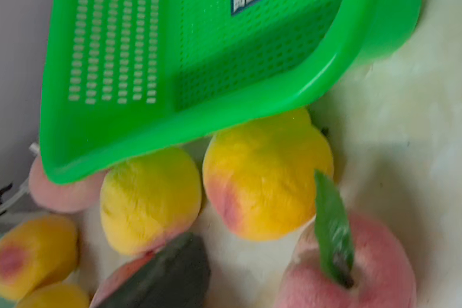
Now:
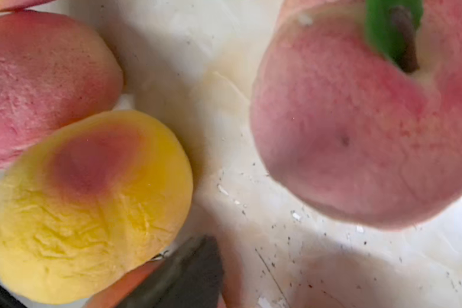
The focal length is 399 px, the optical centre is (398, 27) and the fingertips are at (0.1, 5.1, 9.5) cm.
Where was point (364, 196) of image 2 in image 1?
out of view
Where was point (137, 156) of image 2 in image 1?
out of view
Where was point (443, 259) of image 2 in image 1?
out of view
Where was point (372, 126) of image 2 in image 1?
out of view
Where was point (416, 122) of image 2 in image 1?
out of view
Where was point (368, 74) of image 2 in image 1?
[322, 288]
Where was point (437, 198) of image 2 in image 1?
out of view
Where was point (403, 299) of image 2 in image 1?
out of view
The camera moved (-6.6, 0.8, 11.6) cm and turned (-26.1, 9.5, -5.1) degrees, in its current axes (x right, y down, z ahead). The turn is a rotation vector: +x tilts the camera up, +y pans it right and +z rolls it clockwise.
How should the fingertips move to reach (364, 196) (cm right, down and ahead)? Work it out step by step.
Same point in image 1: out of view, so can't triangulate
Depth by eye ≈ 8.7 cm
Right of the camera ≈ -0.7 cm
Down from the camera ≈ 3.4 cm
From the fingertips = (right, down, depth) - fingertips = (-0.7, 3.4, 8.7) - (0.1, 5.1, 9.5) = (-0.8, -1.7, -0.8) cm
Would the fingertips close on that exact spot? no
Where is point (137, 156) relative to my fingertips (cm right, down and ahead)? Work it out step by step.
Same point in image 1: out of view, so can't triangulate
Depth by eye ≈ 18.4 cm
Right of the camera ≈ -12.1 cm
Down from the camera ≈ 5.6 cm
From the fingertips = (right, down, depth) - fingertips = (-12.1, 5.6, 18.4) - (0.1, 5.1, 9.5) = (-12.2, 0.5, 8.9) cm
Would the fingertips close on that exact spot? no
